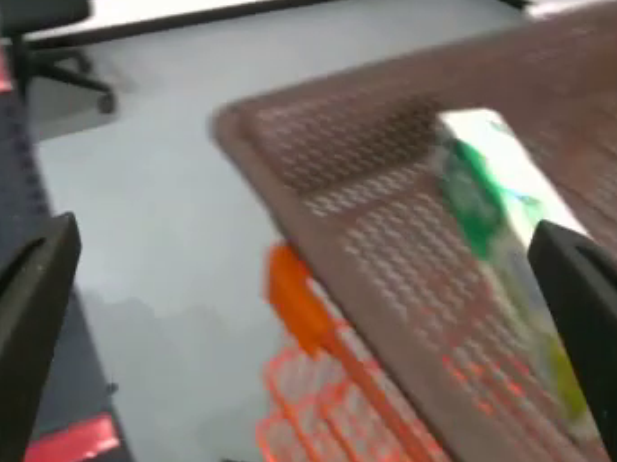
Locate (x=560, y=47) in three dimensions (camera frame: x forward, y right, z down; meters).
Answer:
(0.489, 0.201, -0.147)

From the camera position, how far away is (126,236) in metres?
1.92

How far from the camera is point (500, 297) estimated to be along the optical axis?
360mm

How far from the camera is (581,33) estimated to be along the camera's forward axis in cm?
49.3

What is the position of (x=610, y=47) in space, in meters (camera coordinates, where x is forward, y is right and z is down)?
(0.513, 0.252, -0.153)

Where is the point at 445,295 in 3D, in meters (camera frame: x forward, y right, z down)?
(0.355, 0.081, 0.039)

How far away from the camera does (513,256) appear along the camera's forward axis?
13.45 inches

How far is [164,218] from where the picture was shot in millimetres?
1984

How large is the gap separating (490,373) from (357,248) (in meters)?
0.11

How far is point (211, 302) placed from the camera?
171.5 cm

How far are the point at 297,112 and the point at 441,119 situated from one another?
0.10 m

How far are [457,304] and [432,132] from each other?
162 millimetres

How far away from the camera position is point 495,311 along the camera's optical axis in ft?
1.16

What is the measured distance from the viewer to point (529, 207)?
34.7 centimetres

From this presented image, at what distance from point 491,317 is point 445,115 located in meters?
0.15

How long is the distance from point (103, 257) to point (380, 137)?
158.7 centimetres

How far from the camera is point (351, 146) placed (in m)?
0.44
